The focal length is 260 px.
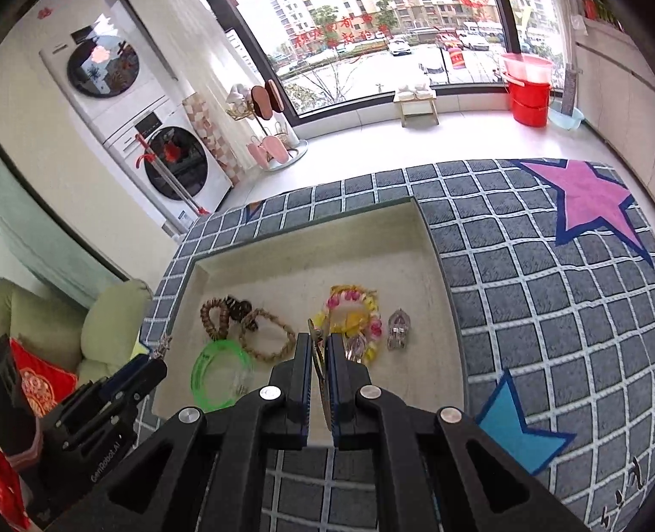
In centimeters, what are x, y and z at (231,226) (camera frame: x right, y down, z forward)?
(-15.5, -6.5, 40.3)

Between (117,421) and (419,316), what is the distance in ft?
0.766

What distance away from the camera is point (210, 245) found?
1.286 ft

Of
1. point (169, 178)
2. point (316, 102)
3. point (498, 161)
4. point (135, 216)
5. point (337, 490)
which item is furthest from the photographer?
point (316, 102)

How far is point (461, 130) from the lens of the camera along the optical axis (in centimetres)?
128.9

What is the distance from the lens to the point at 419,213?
0.234 metres

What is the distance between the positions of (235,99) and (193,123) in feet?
1.100

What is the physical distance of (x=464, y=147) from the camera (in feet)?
3.872

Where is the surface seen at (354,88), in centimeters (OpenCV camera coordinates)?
(20.3, -127.3, 156.7)

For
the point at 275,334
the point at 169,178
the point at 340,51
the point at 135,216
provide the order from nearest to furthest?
the point at 275,334
the point at 135,216
the point at 169,178
the point at 340,51

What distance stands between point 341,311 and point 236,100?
168.3 centimetres

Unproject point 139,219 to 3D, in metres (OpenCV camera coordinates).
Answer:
(-0.762, -0.198, 0.862)

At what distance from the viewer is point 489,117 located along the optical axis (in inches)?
50.77

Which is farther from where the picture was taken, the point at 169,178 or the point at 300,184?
the point at 300,184

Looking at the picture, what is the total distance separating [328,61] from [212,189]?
1.213 meters

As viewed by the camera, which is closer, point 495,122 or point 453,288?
point 453,288

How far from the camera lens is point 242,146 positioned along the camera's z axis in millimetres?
1708

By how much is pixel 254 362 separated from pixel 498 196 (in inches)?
12.34

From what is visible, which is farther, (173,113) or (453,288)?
(173,113)

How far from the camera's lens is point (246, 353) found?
23.0 centimetres

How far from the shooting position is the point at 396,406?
0.233 feet

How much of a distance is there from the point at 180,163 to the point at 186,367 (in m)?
1.516

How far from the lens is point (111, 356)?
459 millimetres
